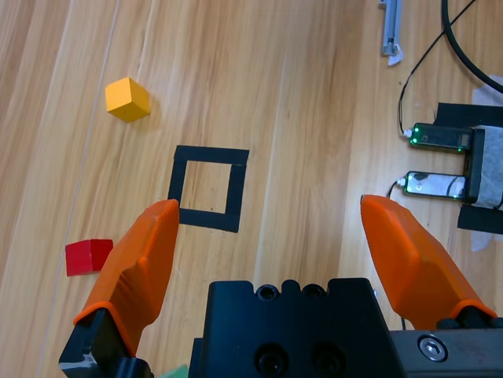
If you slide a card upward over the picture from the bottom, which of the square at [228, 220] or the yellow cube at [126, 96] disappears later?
The yellow cube

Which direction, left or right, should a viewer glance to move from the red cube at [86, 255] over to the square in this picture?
Right

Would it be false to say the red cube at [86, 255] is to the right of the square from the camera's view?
Yes

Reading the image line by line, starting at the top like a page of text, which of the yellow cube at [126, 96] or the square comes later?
The square

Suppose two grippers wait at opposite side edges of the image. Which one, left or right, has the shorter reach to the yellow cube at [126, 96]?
Left

